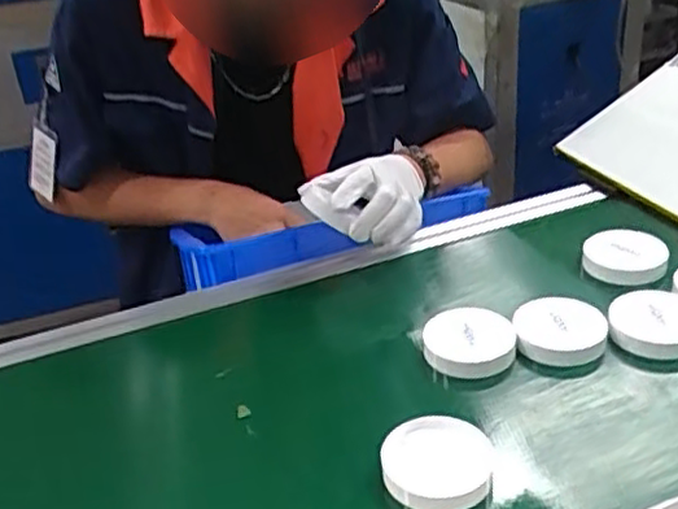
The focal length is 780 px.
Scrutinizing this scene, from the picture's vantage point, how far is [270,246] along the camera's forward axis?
83.1 cm

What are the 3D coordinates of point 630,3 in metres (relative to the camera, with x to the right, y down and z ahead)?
(0.491, -0.423, 1.326)

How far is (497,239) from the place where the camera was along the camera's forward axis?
864 mm

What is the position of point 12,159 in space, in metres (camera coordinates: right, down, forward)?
(-0.736, -0.215, 1.747)

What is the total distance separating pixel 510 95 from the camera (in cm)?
138.5

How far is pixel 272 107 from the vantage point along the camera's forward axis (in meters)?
0.919

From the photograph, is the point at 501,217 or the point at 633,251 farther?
the point at 501,217

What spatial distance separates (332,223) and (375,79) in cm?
25.9

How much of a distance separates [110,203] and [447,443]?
0.598 m

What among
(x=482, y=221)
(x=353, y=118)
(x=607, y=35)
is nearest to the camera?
(x=482, y=221)

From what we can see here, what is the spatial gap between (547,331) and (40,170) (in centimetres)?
69.6

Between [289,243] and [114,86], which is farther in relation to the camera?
[114,86]

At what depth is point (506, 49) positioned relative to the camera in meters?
1.341

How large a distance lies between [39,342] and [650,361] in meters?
0.556

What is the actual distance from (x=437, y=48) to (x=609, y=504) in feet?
1.995

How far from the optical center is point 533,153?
1.427 meters

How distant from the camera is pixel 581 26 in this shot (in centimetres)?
130.1

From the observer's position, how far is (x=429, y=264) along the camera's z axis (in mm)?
850

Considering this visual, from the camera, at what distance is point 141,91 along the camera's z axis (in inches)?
37.44

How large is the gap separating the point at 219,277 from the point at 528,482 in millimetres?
418

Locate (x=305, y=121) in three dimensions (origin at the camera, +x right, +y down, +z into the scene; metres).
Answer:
(-0.042, -0.166, 0.976)

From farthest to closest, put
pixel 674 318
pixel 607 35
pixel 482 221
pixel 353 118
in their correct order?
pixel 607 35
pixel 353 118
pixel 482 221
pixel 674 318

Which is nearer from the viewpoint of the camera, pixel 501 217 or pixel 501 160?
pixel 501 217
